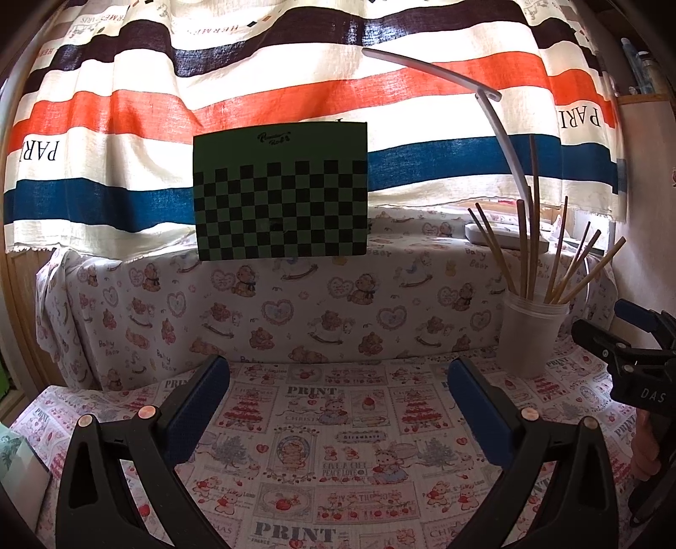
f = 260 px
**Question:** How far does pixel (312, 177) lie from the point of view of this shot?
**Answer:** Along the camera's viewing axis, pixel (312, 177) is 22.4 cm out.

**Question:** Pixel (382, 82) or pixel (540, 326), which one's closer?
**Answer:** Between pixel (540, 326) and pixel (382, 82), the one closer to the camera is pixel (540, 326).

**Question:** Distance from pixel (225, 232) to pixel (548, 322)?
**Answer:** A string stretched from pixel (548, 322) to pixel (225, 232) would measure 36.0 cm.

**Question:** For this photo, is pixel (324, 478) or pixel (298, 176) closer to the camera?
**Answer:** The nearer to the camera, of pixel (324, 478) and pixel (298, 176), is pixel (324, 478).

